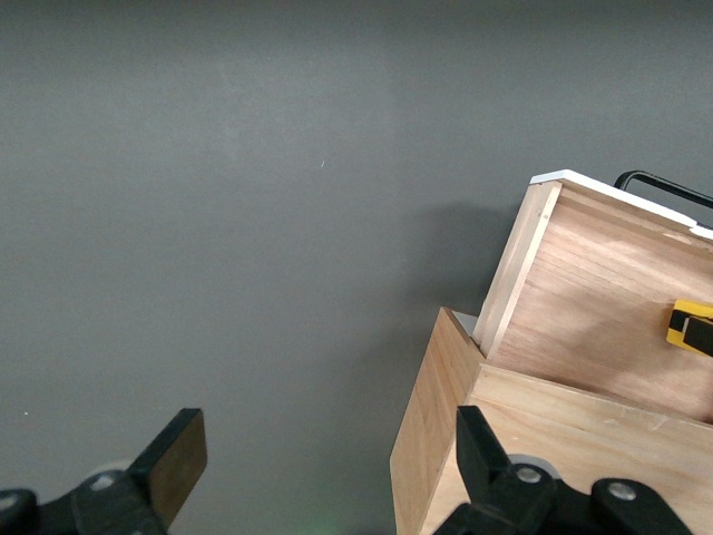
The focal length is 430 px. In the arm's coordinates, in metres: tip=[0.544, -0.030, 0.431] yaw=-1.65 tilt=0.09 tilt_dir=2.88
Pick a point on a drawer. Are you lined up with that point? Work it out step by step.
Drawer: at (602, 301)
Spot straight below the gripper: (357, 261)
Offset right in the picture ≈ 0.282 m
Offset up in the picture ≈ -0.034 m
Picture right, in the arm's axes = (cos(yaw), sin(yaw)) = (cos(-1.65), sin(-1.65)) = (-0.079, -0.997)
Picture up, in the arm's axes = (-sin(yaw), cos(yaw)) = (0.997, -0.079)
Move = offset right × picture right + offset up × picture up = 0.282 × (-0.079, -0.997) + (-0.034) × (0.997, -0.079) = (-0.056, -0.278) m
New position = tip + move = (0.544, -0.030) + (-0.056, -0.278) = (0.488, -0.308) m
Distance to move = √((-0.056)² + (-0.278)²) = 0.284 m
Lined up (within 0.02 m)? 0.284 ≥ 0.02, so no
